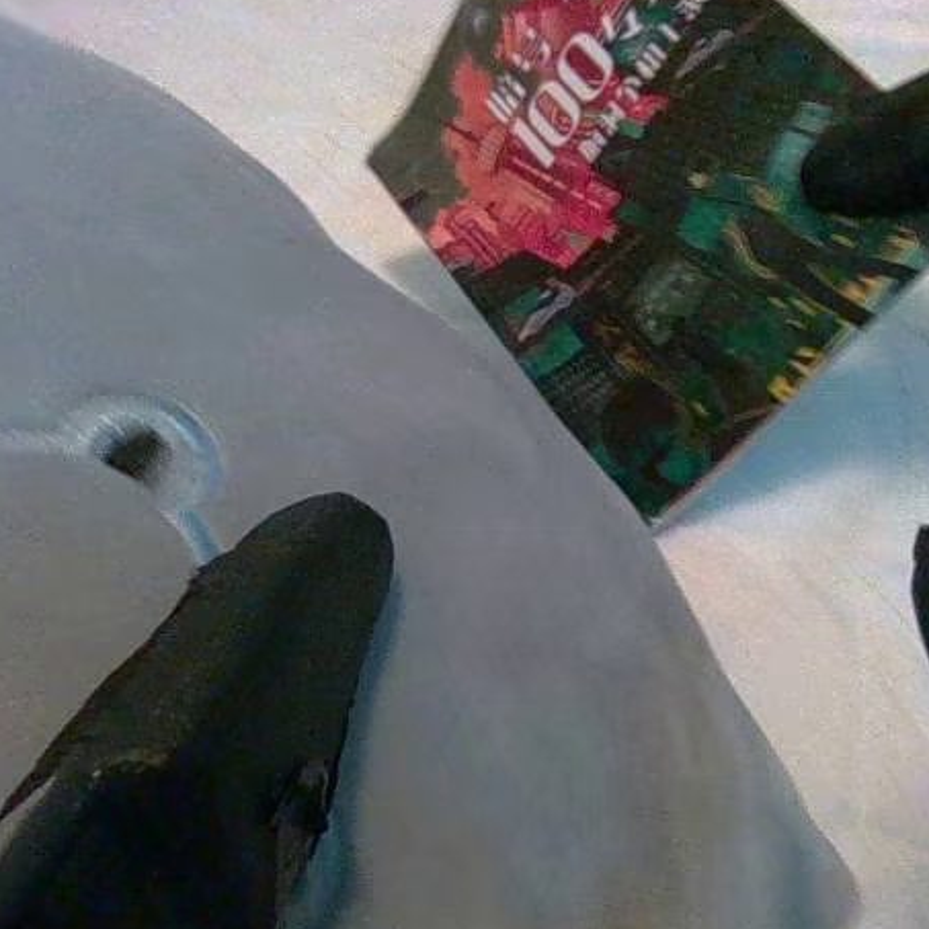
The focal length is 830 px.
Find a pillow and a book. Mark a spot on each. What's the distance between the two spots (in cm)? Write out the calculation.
Pillow: pixel (509, 642), depth: about 12.9 cm
Book: pixel (673, 210), depth: about 26.5 cm
Gap across the image: about 11.9 cm
Depth gap = 26.5 - 12.9 = 13.6 cm
Straight-line distance = sqrt(gap across the image^2 + depth gap^2) = sqrt(11.9^2 + 13.6^2) = 18.1 cm
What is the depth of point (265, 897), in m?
0.07
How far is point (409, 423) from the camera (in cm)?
14.8
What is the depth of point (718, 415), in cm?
26.4
